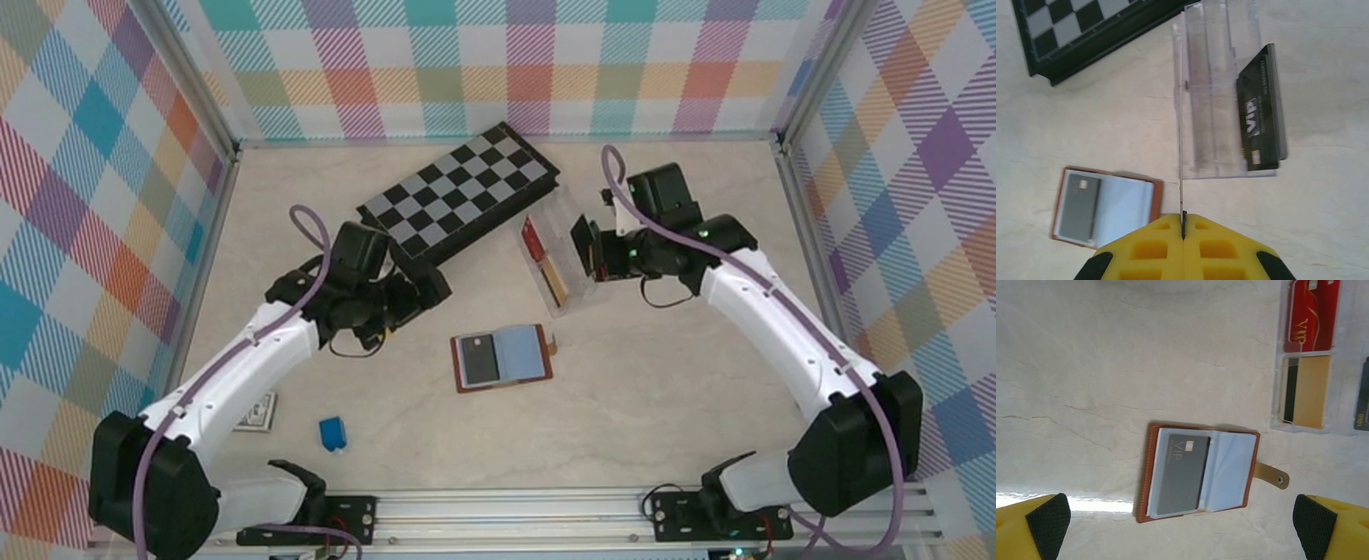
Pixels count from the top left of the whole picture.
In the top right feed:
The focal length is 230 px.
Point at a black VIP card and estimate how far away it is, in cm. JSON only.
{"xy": [1261, 111], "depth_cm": 17.4}
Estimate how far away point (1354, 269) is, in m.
0.23
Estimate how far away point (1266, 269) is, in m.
0.05
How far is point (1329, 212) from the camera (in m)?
0.24
